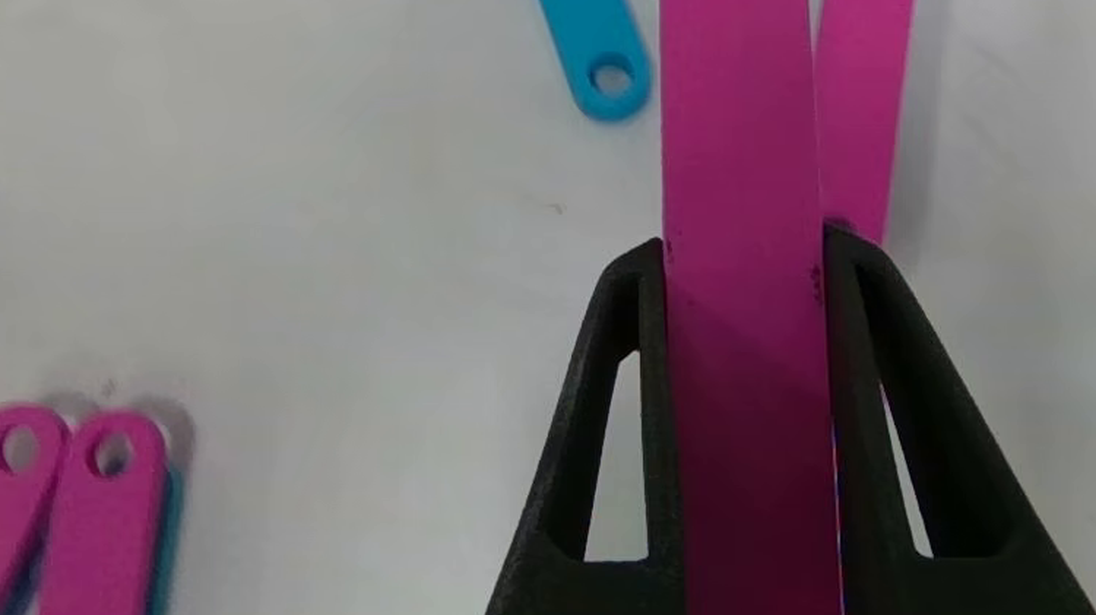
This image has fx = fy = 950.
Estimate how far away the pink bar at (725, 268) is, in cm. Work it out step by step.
Physical size ≈ 1.9 cm
Endpoints: (666, 272), (819, 263)
Apparent size = √((819 - 666)² + (272 - 263)²) = 153 px
Depth = focal length × physical size / apparent size = 950 × 1.9 / 153 = 11.8 cm
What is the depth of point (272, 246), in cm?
20.9
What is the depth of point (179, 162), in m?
0.214
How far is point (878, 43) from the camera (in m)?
0.201
